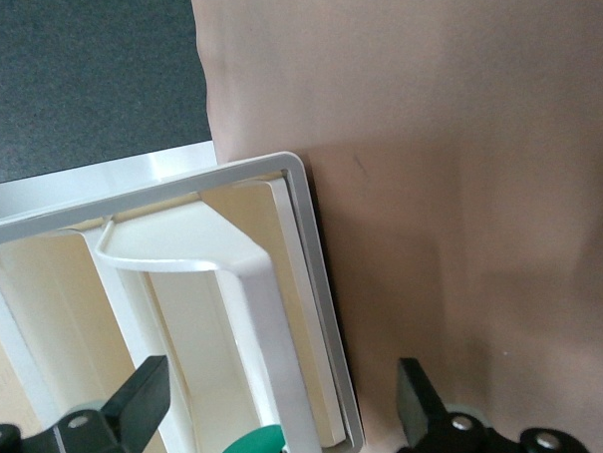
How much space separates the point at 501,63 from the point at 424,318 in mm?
130

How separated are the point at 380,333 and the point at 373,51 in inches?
6.88

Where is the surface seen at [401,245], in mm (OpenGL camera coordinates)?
(53, -10, -206)

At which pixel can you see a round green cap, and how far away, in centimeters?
(248, 449), 19.1 centimeters

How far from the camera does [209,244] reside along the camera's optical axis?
0.174 metres

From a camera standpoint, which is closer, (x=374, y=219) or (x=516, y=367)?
(x=516, y=367)

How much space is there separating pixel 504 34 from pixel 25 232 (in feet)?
0.889

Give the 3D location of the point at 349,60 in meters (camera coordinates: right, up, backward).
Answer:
(0.025, 0.088, -0.206)

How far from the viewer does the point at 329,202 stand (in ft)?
0.927

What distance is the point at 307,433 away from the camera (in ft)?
0.585

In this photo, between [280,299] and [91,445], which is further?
[280,299]

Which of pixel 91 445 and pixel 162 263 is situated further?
pixel 162 263

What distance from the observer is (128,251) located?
192 millimetres

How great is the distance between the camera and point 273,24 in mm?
294

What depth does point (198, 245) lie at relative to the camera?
0.575 ft

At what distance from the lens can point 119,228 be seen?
9.68 inches

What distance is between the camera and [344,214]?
0.263m

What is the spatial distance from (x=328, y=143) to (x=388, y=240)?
8.1 cm
